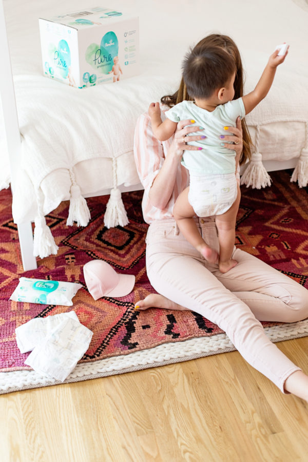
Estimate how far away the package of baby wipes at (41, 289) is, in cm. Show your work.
Edge pixels: (9, 299), (81, 285)
Physical size ≈ 22.9 cm
Size in the image = √((81 − 9)² + (299 − 285)²) = 73 px
Focal length ≈ 490 px
Distance from the camera = focal length × physical size / size in the image = 490 × 22.9 / 73 = 153.7 cm
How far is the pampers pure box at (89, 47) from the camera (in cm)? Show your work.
Edge pixels: (40, 47), (139, 47)
Physical size ≈ 32.0 cm
Size in the image = 139 − 40 = 99 px
Distance from the camera = focal length × physical size / size in the image = 490 × 32.0 / 99 = 158.4 cm
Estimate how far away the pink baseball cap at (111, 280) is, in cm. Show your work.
Edge pixels: (84, 279), (135, 279)
Physical size ≈ 16.2 cm
Size in the image = 135 − 84 = 51 px
Distance from the camera = focal length × physical size / size in the image = 490 × 16.2 / 51 = 155.6 cm
